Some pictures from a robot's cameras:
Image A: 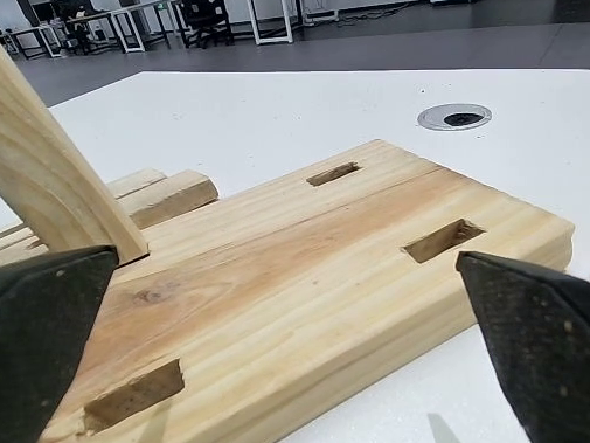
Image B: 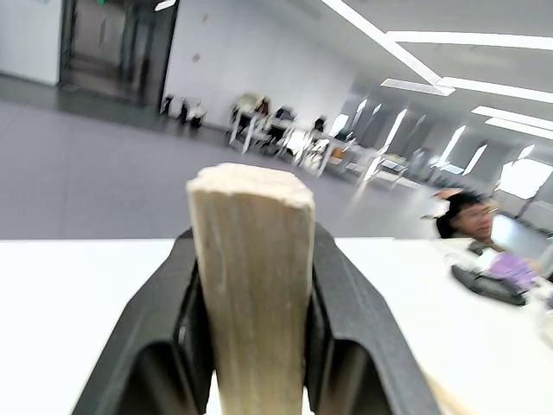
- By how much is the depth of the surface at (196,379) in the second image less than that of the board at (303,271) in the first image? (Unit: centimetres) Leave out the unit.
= 9.4
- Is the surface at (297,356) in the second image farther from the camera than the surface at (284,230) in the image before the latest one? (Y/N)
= N
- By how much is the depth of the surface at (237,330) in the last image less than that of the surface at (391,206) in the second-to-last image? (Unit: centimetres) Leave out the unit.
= 11.6
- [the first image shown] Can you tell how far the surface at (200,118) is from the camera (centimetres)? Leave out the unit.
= 44.6
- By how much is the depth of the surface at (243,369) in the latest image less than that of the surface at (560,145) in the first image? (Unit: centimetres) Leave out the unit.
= 17.9
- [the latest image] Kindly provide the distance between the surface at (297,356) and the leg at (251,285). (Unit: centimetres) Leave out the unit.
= 2.4
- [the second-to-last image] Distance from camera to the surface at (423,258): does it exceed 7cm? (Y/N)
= Y
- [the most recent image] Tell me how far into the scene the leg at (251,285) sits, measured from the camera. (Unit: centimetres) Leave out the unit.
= 6.0
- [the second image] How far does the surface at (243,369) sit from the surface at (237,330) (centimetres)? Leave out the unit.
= 1.3
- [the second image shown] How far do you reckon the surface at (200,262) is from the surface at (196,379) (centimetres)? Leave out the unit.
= 2.6
